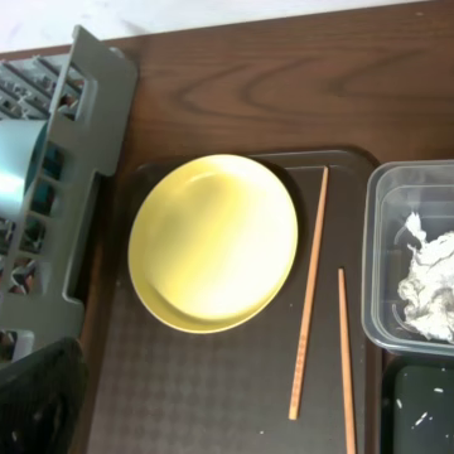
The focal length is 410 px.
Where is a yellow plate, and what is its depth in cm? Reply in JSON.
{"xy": [215, 227], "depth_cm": 43.6}
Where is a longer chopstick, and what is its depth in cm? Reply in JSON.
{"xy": [324, 187], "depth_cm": 41.3}
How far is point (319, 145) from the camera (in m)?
0.434
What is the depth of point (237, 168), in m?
0.441
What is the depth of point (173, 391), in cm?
39.5
